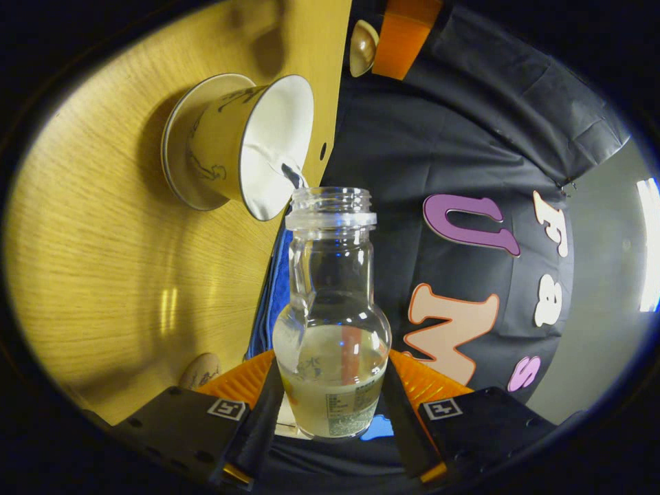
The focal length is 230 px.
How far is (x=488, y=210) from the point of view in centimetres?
64.7

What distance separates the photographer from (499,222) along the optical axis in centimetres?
61.9

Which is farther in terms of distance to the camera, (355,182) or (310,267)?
(355,182)

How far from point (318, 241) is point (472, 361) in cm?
72.4

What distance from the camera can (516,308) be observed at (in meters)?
0.537

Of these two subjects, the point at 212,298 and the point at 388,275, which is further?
the point at 388,275

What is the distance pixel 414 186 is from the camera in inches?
26.57

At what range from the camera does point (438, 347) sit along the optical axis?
51.1 centimetres

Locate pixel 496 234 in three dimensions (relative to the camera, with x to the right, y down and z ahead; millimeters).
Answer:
(534, -53, 560)

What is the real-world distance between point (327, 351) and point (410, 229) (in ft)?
1.964

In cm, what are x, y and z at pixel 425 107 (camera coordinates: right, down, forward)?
(40.6, -69.3, 70.0)

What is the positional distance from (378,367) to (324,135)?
607 mm

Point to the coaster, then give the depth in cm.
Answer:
[202, 371], 16.5 cm

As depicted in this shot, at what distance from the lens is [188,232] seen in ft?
0.494

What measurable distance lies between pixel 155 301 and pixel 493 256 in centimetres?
82.2

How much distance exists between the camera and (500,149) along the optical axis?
0.702m

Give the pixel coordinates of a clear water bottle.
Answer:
(332, 324)

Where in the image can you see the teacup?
(240, 144)

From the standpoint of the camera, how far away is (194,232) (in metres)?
0.159
